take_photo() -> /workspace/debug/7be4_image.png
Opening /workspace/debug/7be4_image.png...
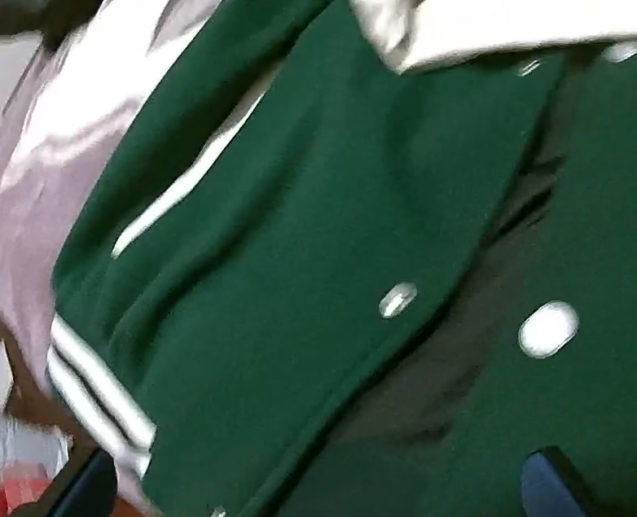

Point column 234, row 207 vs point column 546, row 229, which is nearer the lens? Should be point column 546, row 229.
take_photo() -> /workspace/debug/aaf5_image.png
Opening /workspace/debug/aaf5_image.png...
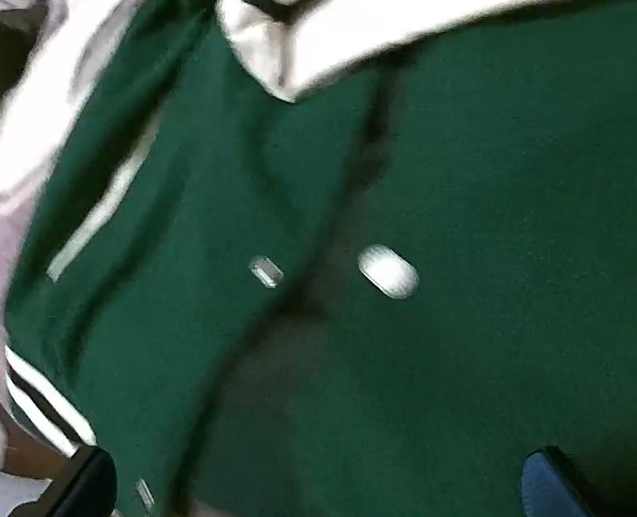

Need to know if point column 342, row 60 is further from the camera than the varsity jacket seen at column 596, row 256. yes
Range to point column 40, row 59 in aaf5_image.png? The camera is 63.2 cm from point column 40, row 59 in aaf5_image.png.
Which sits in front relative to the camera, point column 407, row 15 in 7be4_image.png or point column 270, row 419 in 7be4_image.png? Looks like point column 270, row 419 in 7be4_image.png.
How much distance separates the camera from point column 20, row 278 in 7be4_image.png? 42.1 cm from the camera.
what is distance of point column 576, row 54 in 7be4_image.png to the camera Maybe 19.1 cm.
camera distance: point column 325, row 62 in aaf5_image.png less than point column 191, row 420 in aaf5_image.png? no
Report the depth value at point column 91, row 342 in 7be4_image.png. 26.4 cm or so.
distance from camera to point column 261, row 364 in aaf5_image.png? Maybe 19.6 cm.
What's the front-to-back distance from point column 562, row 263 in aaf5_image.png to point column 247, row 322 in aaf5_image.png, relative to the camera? Approximately 7.0 cm.
